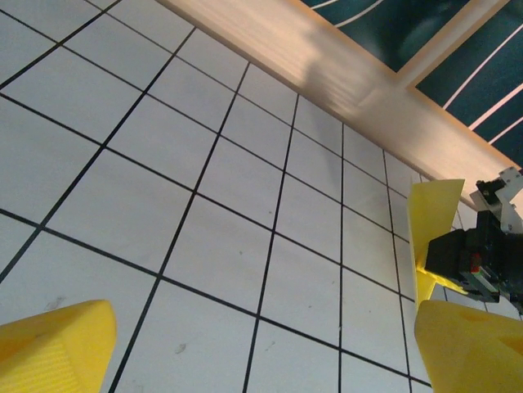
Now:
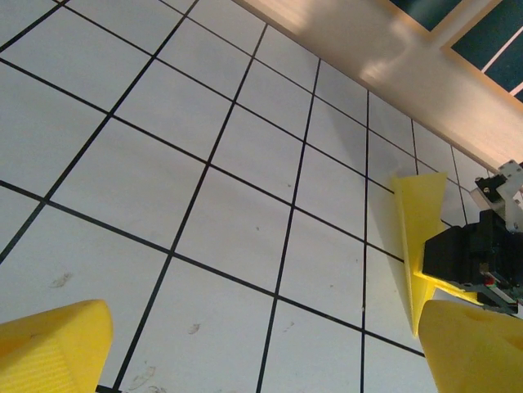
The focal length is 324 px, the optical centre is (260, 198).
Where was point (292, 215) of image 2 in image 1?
[273, 240]
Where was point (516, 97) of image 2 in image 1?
[474, 131]
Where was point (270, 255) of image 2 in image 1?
[253, 278]
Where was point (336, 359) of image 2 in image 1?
[315, 377]
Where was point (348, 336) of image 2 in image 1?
[326, 355]
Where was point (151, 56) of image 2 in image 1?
[142, 91]
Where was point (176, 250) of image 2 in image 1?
[164, 274]
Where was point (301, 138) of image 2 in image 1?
[281, 168]
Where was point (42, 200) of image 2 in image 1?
[38, 226]
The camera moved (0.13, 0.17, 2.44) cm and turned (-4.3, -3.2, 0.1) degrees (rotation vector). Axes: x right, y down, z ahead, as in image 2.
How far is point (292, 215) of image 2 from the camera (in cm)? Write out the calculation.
In image 1: (273, 240)
Lens distortion: small
Without the rotation = (273, 240) rotated by (4.3, 3.2, -0.1) degrees = (291, 216)
Parallax in x = 291 - 292 = -1 px, too small to triangulate
Estimated depth: about 33.9 cm
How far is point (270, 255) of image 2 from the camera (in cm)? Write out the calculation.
In image 1: (253, 278)
Lens distortion: small
Without the rotation = (253, 278) rotated by (4.3, 3.2, -0.1) degrees = (271, 253)
Parallax in y = 253 - 255 = -2 px, too small to triangulate
Estimated depth: about 30.4 cm
